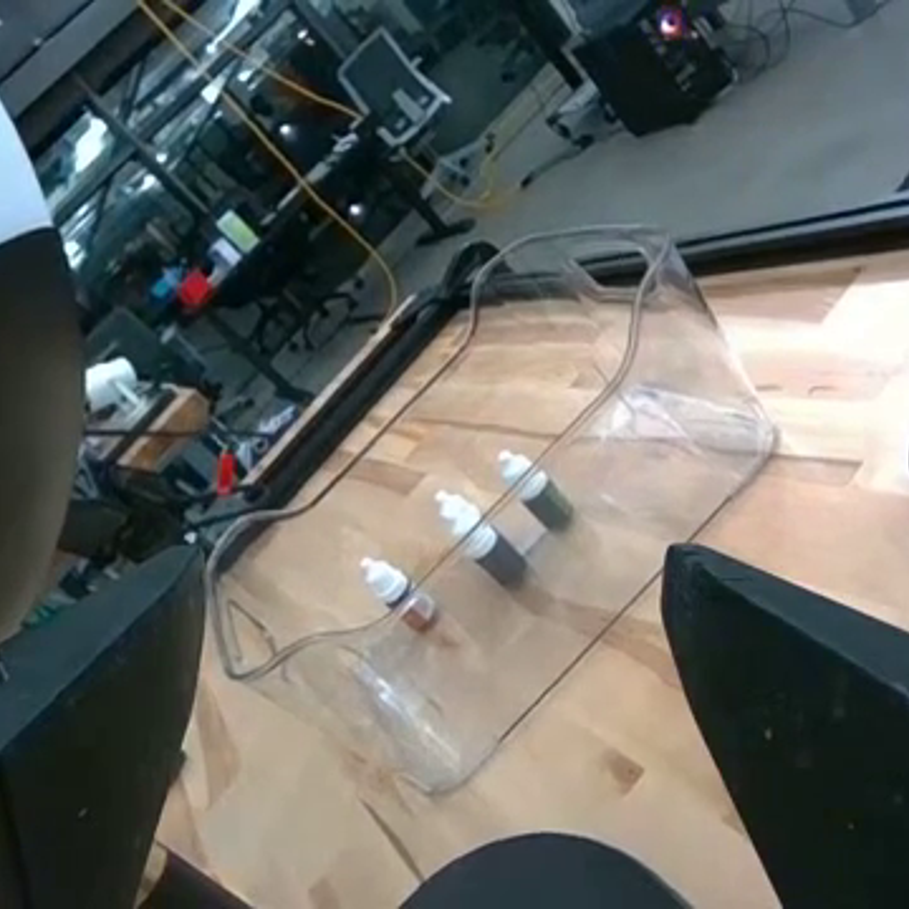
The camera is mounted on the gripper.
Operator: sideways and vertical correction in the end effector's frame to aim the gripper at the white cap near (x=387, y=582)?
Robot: Left by 0.5 cm / down by 16.7 cm.
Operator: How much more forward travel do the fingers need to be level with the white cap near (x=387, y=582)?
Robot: 29.6 cm.
